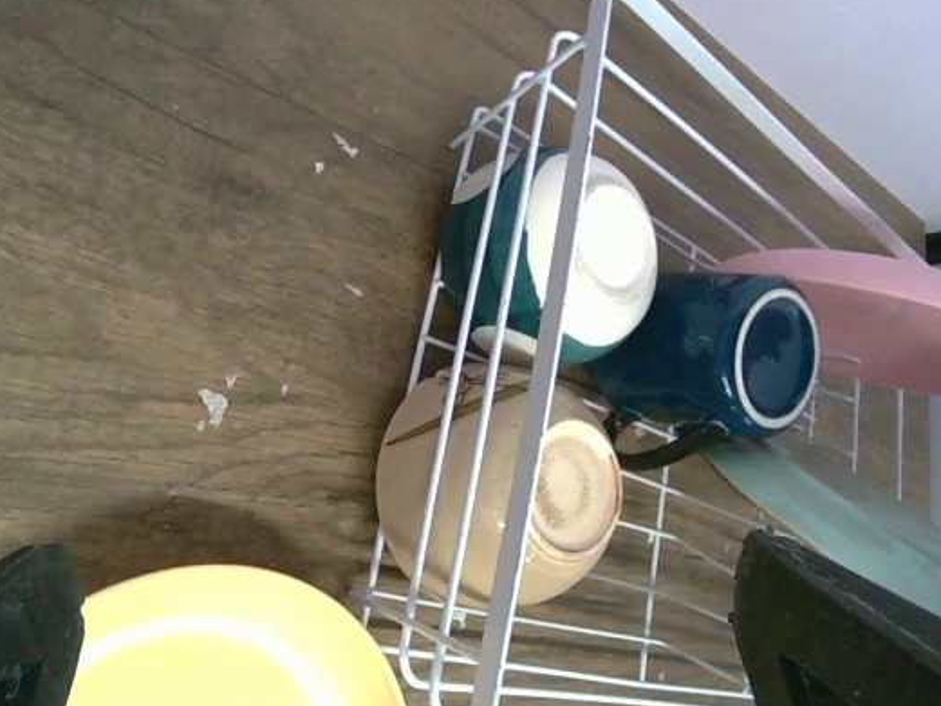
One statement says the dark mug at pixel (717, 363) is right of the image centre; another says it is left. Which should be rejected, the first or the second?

the second

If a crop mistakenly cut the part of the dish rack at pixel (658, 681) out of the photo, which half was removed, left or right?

right

